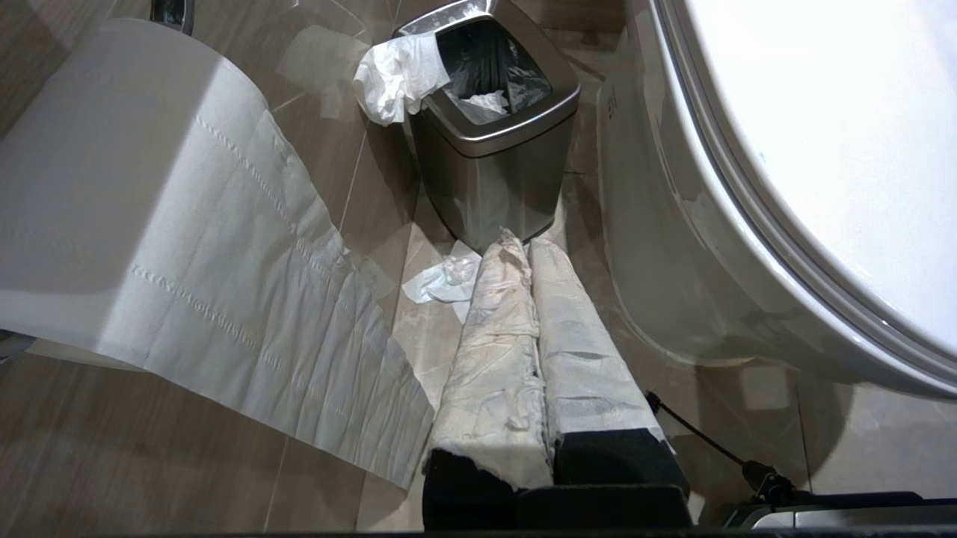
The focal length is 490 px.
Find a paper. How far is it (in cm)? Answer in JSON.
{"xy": [177, 271], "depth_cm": 14.3}
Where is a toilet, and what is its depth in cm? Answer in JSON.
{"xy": [779, 101], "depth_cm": 34.2}
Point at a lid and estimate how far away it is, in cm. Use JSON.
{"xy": [828, 77], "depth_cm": 34.9}
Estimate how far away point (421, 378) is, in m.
0.69
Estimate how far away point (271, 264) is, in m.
0.19
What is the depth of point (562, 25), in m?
1.03
